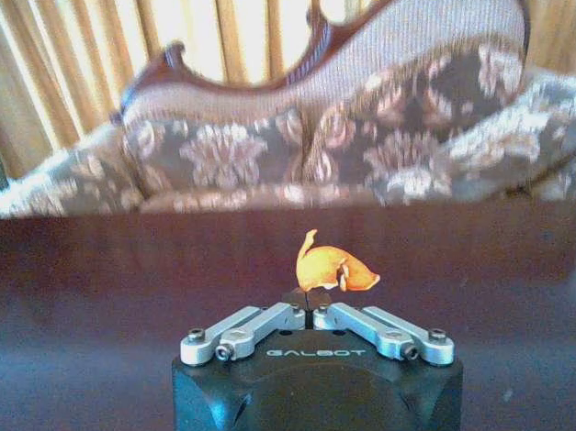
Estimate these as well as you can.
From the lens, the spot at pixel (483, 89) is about 1164 mm away.
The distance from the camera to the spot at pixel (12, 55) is 1917 mm.
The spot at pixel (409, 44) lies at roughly 1305 mm from the camera.
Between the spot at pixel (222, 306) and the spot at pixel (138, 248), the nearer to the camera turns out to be the spot at pixel (222, 306).
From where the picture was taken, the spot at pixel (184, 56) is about 1466 mm away.
